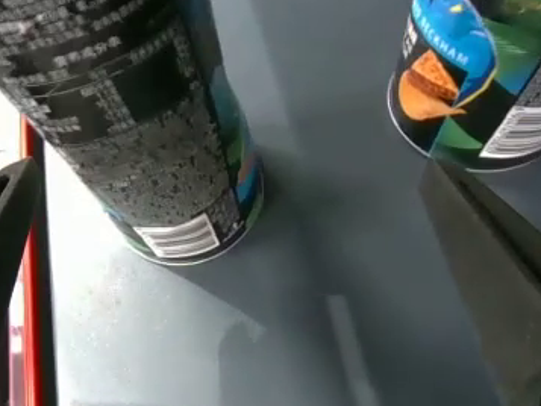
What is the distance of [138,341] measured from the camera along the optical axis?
18.6 centimetres

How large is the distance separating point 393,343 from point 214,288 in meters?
0.067

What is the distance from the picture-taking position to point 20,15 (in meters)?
0.070

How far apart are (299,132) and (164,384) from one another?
117 millimetres

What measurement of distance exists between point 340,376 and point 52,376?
10.8 cm

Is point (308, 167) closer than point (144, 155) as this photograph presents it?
No

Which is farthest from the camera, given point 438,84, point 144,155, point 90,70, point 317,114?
point 317,114

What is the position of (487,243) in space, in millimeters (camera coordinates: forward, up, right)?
(102, -8, 40)

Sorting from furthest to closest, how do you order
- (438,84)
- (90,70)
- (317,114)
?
(317,114), (438,84), (90,70)

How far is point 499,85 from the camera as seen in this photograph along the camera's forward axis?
15.8 centimetres

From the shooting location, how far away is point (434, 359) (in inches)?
7.14

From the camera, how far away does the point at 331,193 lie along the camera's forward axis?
20.8 cm

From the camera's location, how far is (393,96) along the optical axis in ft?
0.695

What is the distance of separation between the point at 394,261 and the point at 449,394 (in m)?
0.048

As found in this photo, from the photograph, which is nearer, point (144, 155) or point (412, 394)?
point (144, 155)

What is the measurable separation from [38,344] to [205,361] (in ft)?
0.223

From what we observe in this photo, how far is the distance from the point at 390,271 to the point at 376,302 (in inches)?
0.50

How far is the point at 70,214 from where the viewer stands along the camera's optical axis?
0.683ft

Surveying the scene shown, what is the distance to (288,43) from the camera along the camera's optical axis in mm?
243

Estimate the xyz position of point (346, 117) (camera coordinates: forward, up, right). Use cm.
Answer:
(22.2, 3.7, 3.2)

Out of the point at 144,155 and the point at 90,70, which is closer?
the point at 90,70

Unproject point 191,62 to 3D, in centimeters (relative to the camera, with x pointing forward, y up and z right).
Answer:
(9.8, 2.8, -1.6)

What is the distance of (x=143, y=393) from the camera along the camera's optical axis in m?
0.179
